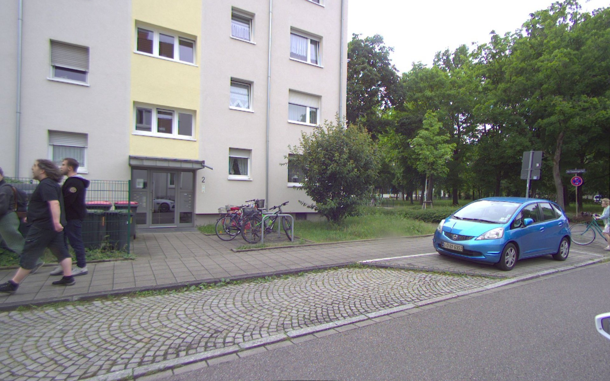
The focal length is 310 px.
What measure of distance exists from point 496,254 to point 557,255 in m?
2.69

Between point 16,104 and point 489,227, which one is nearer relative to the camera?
point 489,227

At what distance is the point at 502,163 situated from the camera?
27966 millimetres

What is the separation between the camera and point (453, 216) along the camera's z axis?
25.2 ft

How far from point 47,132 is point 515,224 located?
13.3 m

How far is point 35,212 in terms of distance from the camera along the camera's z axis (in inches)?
173

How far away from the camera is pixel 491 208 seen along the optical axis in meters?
8.66

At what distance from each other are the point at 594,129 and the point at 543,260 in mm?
21576

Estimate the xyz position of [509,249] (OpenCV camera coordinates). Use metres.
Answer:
(4.35, 1.16, 6.72)

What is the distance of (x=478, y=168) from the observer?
28.8 meters

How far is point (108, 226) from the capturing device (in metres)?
6.56

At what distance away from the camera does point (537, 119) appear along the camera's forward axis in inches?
841

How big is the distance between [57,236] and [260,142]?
9247mm

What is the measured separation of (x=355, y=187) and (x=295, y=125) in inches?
165

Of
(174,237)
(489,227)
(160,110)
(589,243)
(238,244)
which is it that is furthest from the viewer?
(160,110)

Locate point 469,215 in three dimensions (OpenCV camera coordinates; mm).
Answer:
(4432, 592, 8540)

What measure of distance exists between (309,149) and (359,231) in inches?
125

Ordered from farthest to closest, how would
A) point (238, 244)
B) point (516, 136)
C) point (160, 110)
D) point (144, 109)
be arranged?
point (516, 136) → point (144, 109) → point (160, 110) → point (238, 244)

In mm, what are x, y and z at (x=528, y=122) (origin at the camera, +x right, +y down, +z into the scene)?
(16767, -5167, 23731)

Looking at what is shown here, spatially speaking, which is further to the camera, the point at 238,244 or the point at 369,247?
the point at 369,247

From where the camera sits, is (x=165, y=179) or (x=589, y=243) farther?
(x=165, y=179)

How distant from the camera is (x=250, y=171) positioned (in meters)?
13.1

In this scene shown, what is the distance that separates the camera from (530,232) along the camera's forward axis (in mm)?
7173
